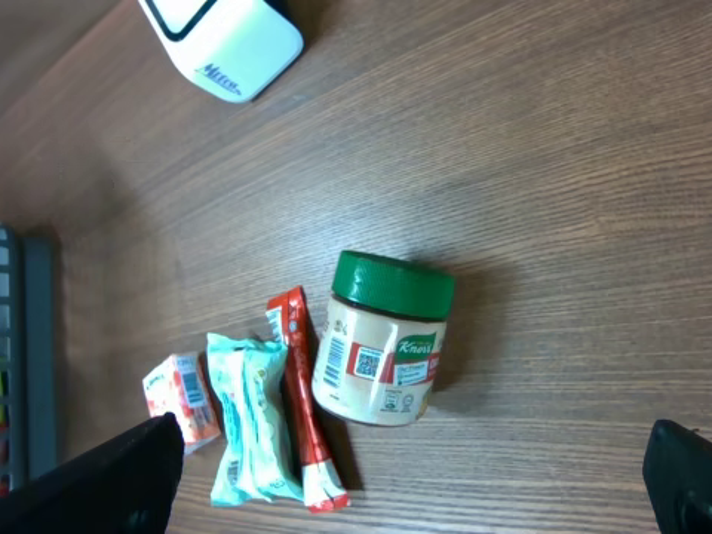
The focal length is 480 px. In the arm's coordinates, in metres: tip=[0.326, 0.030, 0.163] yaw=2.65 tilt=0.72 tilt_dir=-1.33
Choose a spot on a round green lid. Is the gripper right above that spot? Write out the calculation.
Round green lid: at (386, 284)
Where the gripper would land: (589, 359)
Offset right in the image ~ -0.085 m
Offset up in the image ~ 0.037 m
Image right, in the arm's axes = (cos(yaw), sin(yaw)) = (cos(2.65), sin(2.65)) = (-0.882, 0.472)
Image up, in the arm's axes = (-sin(yaw), cos(yaw)) = (-0.472, -0.882)
Move = offset right * image right + offset up * image up = -0.085 * (-0.882, 0.472) + 0.037 * (-0.472, -0.882) = (0.058, -0.073) m
New position = tip + move = (0.326, 0.030) + (0.058, -0.073) = (0.384, -0.043) m
Distance to move = sqrt(0.058**2 + (-0.073)**2) = 0.093 m
Lined up (within 0.02 m)? 0.093 >= 0.02, so no
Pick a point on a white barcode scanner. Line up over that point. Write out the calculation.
White barcode scanner: at (232, 42)
Where the gripper would land: (589, 359)
Offset right in the image ~ -0.231 m
Offset up in the image ~ 0.212 m
Image right, in the arm's axes = (cos(yaw), sin(yaw)) = (cos(2.65), sin(2.65)) = (-0.882, 0.472)
Image up, in the arm's axes = (-sin(yaw), cos(yaw)) = (-0.472, -0.882)
Move = offset right * image right + offset up * image up = -0.231 * (-0.882, 0.472) + 0.212 * (-0.472, -0.882) = (0.104, -0.296) m
New position = tip + move = (0.326, 0.030) + (0.104, -0.296) = (0.430, -0.266) m
Distance to move = sqrt(0.104**2 + (-0.296)**2) = 0.314 m
Lined up before the move (within 0.02 m)? 0.314 >= 0.02, so no
